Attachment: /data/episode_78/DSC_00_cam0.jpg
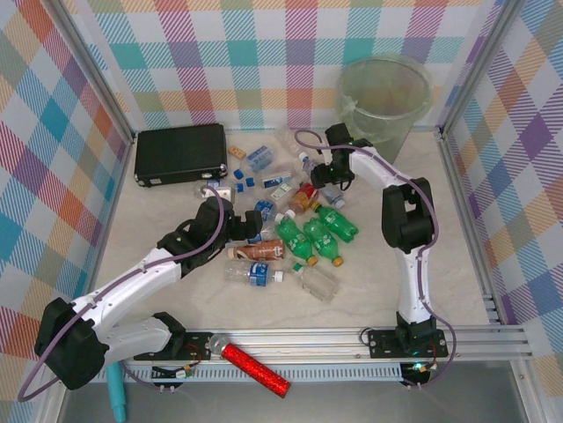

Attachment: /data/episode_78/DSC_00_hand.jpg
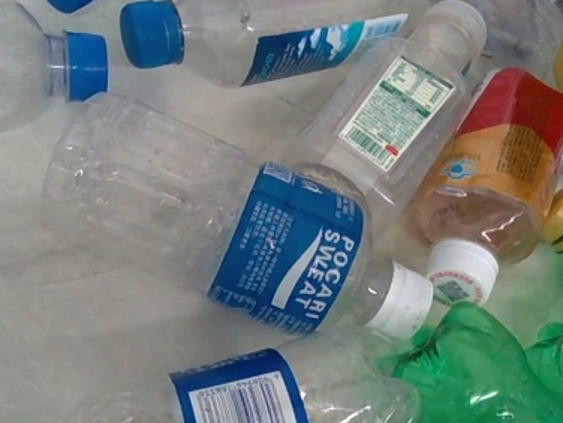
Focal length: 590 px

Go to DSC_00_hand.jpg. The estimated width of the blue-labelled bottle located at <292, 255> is 2.3 inches.
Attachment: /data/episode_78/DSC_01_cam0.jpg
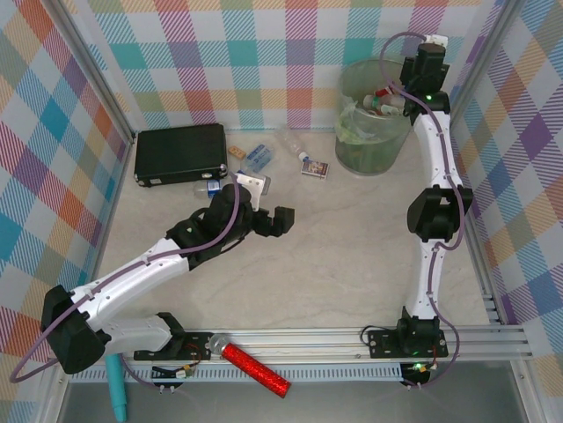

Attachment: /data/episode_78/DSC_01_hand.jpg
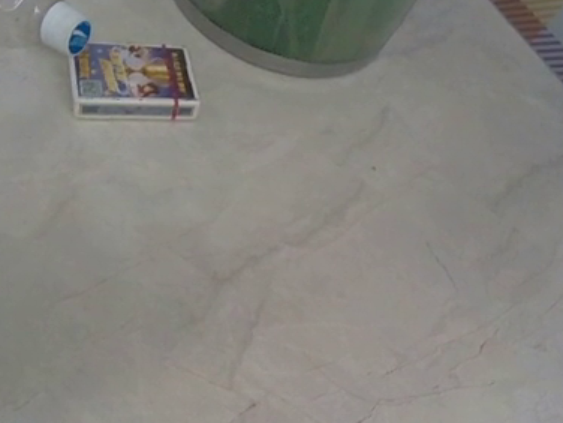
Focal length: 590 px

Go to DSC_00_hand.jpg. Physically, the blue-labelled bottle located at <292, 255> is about 6.3 inches in length.
